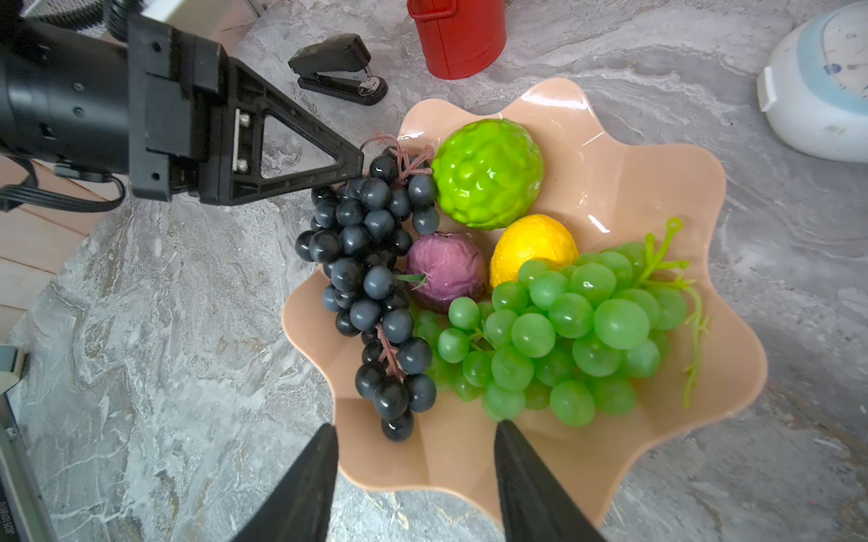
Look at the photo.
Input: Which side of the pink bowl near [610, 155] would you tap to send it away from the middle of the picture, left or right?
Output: Left
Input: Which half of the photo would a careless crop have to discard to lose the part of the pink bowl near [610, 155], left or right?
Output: Right
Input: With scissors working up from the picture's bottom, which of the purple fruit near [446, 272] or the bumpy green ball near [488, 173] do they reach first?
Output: The purple fruit
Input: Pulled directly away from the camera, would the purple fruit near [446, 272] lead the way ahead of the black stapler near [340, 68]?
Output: No
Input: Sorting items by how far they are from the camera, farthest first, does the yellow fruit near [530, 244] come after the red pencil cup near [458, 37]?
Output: Yes
